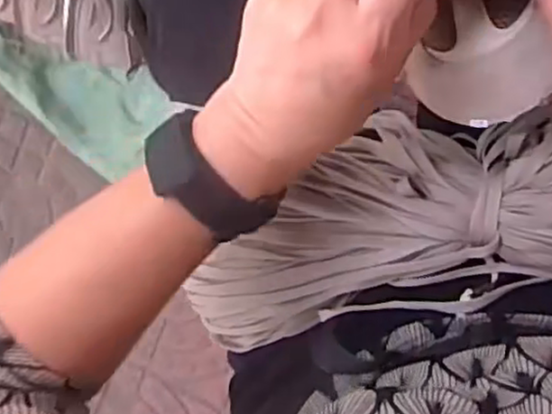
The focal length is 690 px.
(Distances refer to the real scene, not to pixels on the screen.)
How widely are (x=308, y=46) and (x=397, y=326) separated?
0.646 feet

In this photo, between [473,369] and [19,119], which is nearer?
[473,369]

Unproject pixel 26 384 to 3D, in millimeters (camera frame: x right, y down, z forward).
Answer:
(-107, 79, 348)

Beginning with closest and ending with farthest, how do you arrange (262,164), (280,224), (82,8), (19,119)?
(262,164) < (280,224) < (82,8) < (19,119)

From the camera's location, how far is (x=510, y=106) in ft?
1.088

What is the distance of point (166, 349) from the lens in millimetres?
1052

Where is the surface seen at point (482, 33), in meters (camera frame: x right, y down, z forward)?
(0.103, -0.087, 0.329)

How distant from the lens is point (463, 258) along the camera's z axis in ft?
1.282

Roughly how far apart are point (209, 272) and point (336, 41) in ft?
0.756

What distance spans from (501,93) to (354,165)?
10.7 cm

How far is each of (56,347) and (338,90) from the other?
0.580ft

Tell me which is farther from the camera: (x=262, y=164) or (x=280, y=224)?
(x=280, y=224)

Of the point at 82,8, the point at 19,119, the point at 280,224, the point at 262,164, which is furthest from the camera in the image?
the point at 19,119

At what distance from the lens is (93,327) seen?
0.354 m

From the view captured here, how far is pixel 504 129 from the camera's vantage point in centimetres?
38.6

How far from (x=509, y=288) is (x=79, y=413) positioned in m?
0.234

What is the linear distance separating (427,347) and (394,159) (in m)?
0.112

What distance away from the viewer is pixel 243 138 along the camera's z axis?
32.5 cm

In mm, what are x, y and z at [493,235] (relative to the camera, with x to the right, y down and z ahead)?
(123, 17, 376)

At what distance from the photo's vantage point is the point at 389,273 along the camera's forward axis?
418 mm

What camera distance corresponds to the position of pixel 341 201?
0.414 meters

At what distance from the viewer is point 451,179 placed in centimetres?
38.9
